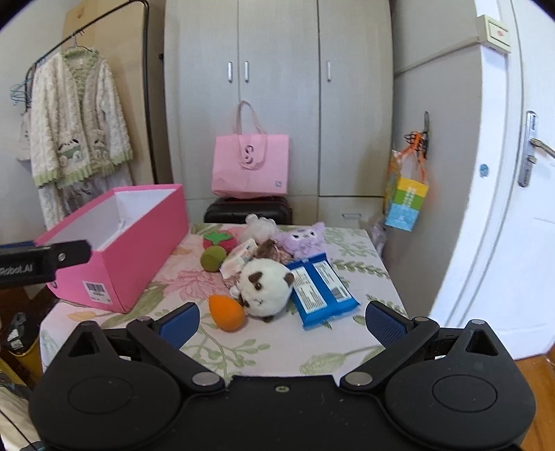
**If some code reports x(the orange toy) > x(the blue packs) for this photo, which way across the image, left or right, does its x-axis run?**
left

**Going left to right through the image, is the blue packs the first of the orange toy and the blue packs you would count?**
no

